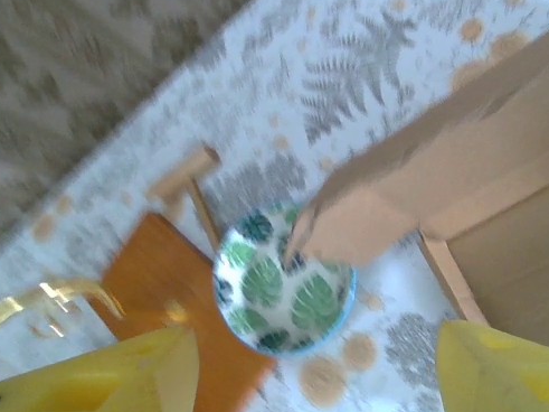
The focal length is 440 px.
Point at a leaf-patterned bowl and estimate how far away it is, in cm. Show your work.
Pixel: (284, 308)
Opposite edges: (231, 228), (325, 338)
Size in pixels = √((325 - 231)² + (338 - 228)²) = 145 px
True size ≈ 12.2 cm
Distance = focal length · true size / size in pixels = 440 · 12.2 / 145 = 37.0 cm
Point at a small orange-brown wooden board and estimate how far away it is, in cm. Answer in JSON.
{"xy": [157, 268], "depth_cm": 44.0}
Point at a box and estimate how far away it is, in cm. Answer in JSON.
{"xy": [527, 178], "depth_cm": 32.6}
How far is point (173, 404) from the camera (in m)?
0.082
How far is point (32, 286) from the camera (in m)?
0.531
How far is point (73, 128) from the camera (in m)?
0.525
